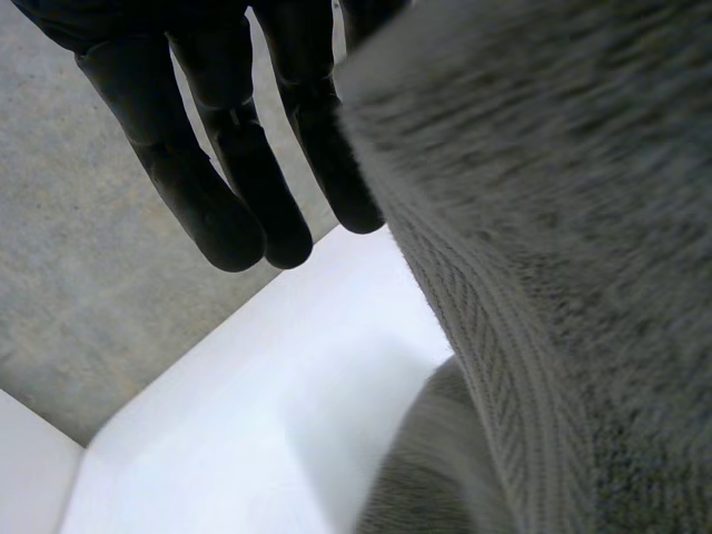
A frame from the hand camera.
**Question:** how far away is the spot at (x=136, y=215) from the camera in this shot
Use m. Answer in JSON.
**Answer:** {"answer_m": 0.524}

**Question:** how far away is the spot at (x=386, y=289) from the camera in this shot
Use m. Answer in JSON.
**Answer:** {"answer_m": 0.393}

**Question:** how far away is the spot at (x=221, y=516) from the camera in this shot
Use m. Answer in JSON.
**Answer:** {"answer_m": 0.276}

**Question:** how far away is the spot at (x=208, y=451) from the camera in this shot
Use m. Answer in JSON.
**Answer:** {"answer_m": 0.345}

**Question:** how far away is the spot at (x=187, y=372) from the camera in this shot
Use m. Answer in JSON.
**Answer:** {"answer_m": 0.519}

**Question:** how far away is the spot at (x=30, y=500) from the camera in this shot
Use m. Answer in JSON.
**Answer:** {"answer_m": 0.417}

